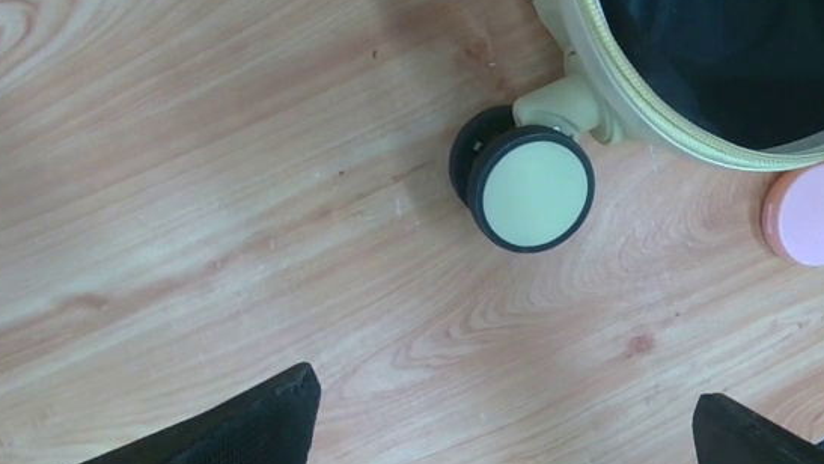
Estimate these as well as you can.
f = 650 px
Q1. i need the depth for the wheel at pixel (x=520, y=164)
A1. approximately 10.4 inches

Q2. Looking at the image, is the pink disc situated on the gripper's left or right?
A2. right

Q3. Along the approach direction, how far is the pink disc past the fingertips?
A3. approximately 7.4 inches

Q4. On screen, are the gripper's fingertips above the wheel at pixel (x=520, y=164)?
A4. no

